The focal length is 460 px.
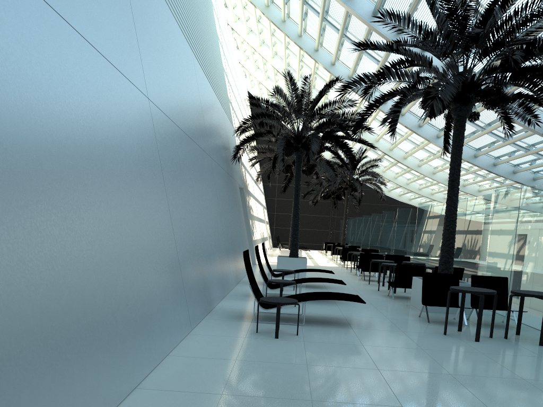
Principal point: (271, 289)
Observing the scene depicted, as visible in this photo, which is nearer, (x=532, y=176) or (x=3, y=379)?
(x=3, y=379)

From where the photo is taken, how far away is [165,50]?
7.96 meters

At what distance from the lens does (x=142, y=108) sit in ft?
19.6

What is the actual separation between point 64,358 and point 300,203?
37861 mm

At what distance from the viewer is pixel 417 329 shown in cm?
774

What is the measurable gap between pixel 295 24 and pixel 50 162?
67.5ft

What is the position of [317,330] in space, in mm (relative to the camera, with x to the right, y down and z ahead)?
(723, 647, 7208)

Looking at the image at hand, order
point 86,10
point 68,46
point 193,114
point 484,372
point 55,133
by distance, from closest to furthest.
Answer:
point 55,133 → point 68,46 → point 86,10 → point 484,372 → point 193,114

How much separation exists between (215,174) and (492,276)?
22.5 feet

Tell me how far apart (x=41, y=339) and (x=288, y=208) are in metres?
37.9

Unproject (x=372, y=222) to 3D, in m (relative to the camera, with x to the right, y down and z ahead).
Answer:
(5.12, -3.38, 23.44)

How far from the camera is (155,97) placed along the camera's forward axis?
6.75 metres

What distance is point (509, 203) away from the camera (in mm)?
9348

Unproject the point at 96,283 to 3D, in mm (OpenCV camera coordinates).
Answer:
(-1432, -51, 3776)

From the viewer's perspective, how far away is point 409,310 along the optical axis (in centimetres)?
980

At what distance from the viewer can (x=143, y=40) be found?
259 inches

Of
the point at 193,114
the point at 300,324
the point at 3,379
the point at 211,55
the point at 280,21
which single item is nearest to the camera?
the point at 3,379

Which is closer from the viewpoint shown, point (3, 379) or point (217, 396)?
point (3, 379)

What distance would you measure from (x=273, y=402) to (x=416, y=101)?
17.7 meters

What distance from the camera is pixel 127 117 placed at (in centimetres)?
529

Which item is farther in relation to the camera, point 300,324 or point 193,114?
point 193,114

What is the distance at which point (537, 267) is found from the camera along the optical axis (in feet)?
27.9

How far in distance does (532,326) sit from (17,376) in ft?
28.5
